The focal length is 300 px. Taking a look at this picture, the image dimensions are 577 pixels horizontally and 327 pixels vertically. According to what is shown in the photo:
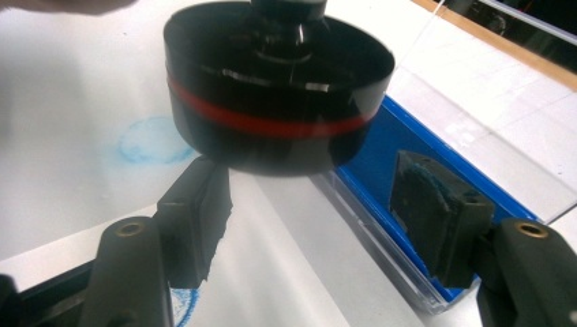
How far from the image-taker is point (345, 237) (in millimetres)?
163

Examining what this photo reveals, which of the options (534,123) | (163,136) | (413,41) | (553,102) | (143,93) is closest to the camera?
(163,136)

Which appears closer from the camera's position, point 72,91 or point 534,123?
point 72,91

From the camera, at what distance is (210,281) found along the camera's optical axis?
139 mm

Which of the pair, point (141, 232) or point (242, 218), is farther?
point (242, 218)

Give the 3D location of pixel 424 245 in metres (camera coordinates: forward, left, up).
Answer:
(0.081, -0.037, -0.023)

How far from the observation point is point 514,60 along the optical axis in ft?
1.104

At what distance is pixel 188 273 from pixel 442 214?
63 millimetres

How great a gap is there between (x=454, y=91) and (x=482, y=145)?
7.1 cm

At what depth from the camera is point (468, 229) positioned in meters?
0.071

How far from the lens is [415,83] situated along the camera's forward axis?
277 mm

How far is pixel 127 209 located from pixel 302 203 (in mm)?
96

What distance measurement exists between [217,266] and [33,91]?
19.3 cm

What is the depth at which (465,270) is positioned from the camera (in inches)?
2.94

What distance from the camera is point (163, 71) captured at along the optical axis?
0.244 meters

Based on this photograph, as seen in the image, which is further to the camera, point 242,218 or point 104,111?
point 104,111

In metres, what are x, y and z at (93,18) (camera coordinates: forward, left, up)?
(0.289, 0.193, 0.144)

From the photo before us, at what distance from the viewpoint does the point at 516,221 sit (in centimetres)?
6.8

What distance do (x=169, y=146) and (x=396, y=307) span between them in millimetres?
160

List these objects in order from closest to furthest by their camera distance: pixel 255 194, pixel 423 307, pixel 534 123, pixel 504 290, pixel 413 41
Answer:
pixel 504 290 < pixel 423 307 < pixel 255 194 < pixel 534 123 < pixel 413 41

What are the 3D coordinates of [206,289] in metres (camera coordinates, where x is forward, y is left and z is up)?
(0.137, 0.038, -0.058)

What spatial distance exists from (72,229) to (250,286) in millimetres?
95

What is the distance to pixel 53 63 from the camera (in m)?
0.236
